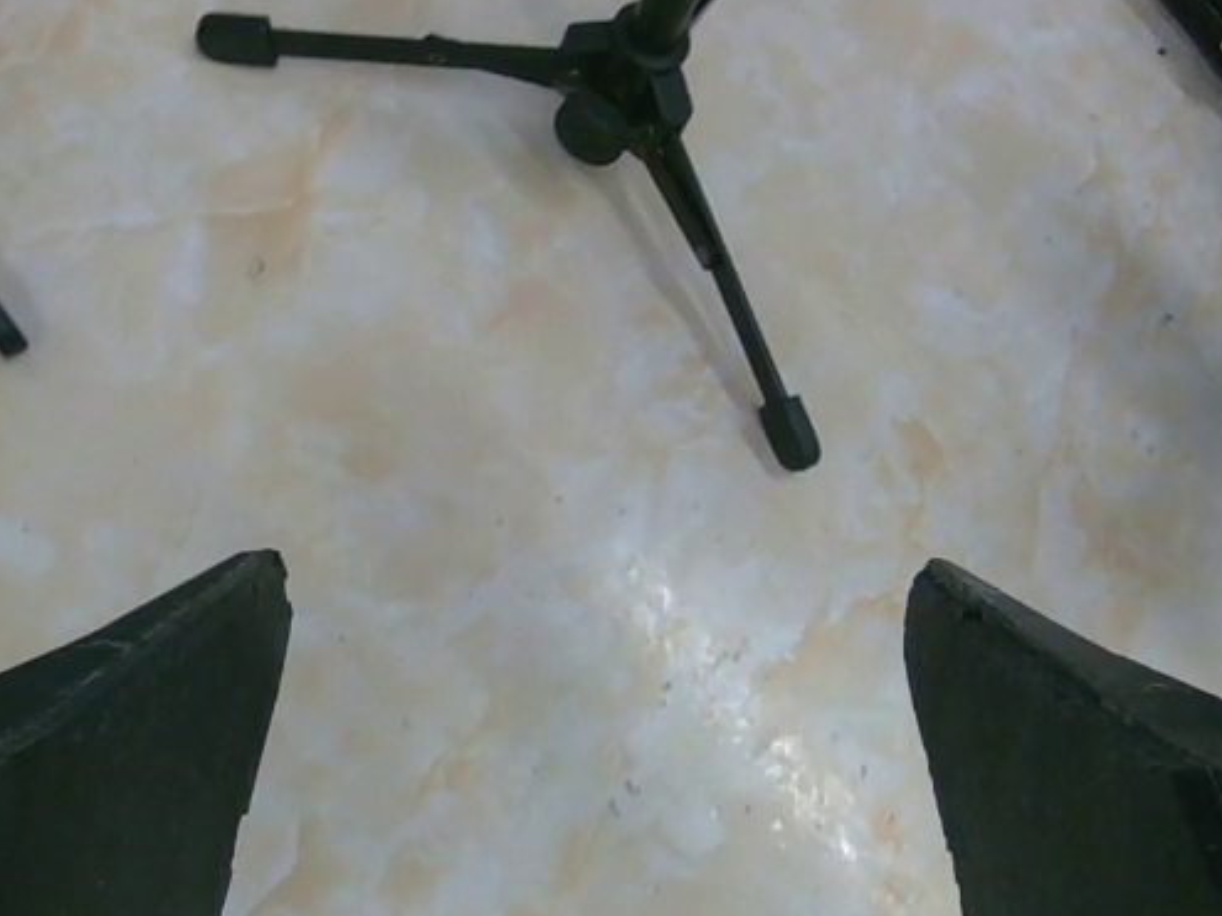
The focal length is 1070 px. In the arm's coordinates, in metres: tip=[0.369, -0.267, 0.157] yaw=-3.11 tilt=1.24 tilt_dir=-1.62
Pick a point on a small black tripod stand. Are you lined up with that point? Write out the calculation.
Small black tripod stand: pixel (615, 65)
Going straight down, the gripper lands at: (472, 708)
Gap right in the image ≈ 0.027 m
Gap up in the image ≈ 0.170 m
Image right, in the arm's axes = (cos(yaw), sin(yaw)) = (cos(-3.11), sin(-3.11)) = (-1.000, -0.032)
Image up, in the arm's axes = (-sin(yaw), cos(yaw)) = (0.032, -1.000)
Move = gap right · image right + gap up · image up = 0.027 · (-1.000, -0.032) + 0.170 · (0.032, -1.000) = (-0.022, -0.171) m
Target = tip + move = (0.369, -0.267) + (-0.022, -0.171) = (0.347, -0.438) m
Distance to move = √((-0.022)² + (-0.171)²) = 0.172 m
Lined up (within 0.02 m)? 0.172 ≥ 0.02, so no
